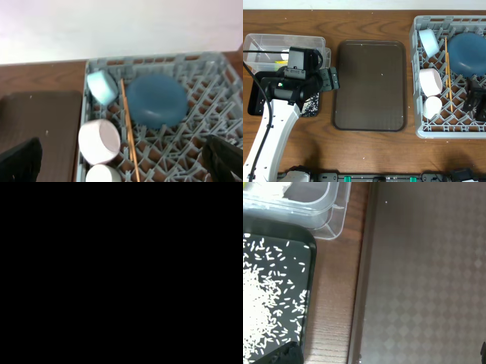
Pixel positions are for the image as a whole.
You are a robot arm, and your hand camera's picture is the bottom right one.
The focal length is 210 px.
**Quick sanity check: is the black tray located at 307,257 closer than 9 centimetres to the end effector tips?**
Nope.

